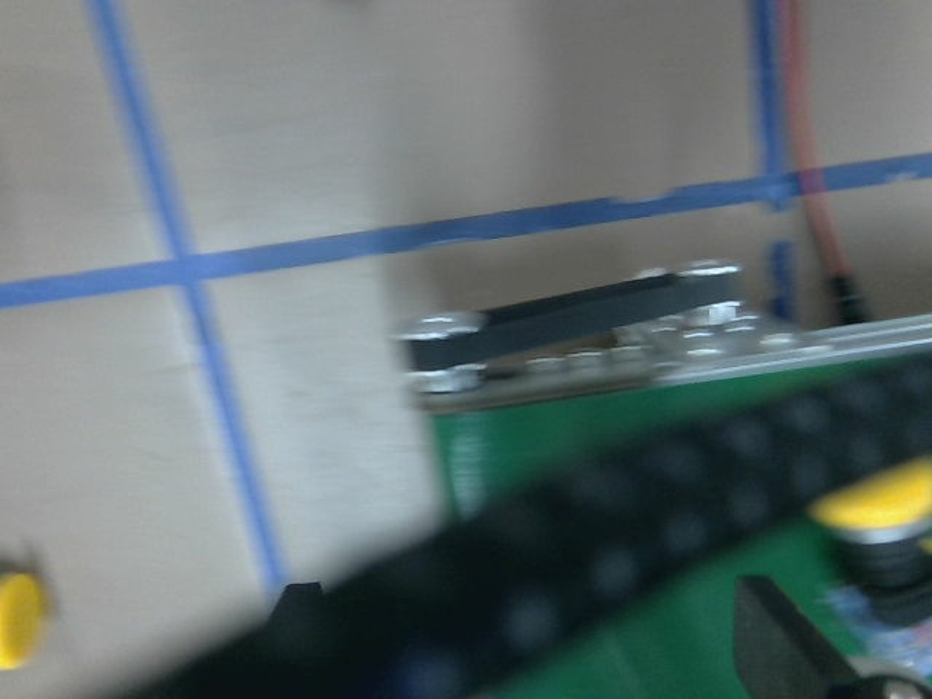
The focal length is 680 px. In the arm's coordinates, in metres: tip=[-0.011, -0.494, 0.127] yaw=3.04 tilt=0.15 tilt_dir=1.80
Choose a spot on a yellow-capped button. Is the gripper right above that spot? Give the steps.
Yellow-capped button: at (24, 610)
Where the gripper would land: (499, 478)
Error right in the image ~ -0.205 m
Error up in the image ~ -0.084 m
Image right, in the arm's axes = (cos(yaw), sin(yaw)) = (cos(3.04), sin(3.04)) = (-0.995, 0.101)
Image up, in the arm's axes = (-sin(yaw), cos(yaw)) = (-0.101, -0.995)
Move = error right * image right + error up * image up = -0.205 * (-0.995, 0.101) + (-0.084) * (-0.101, -0.995) = (0.212, 0.063) m
Target = tip + move = (-0.011, -0.494) + (0.212, 0.063) = (0.201, -0.431) m
Distance to move = sqrt(0.212**2 + 0.063**2) = 0.221 m
Lined up (within 0.02 m)? 0.221 >= 0.02, so no
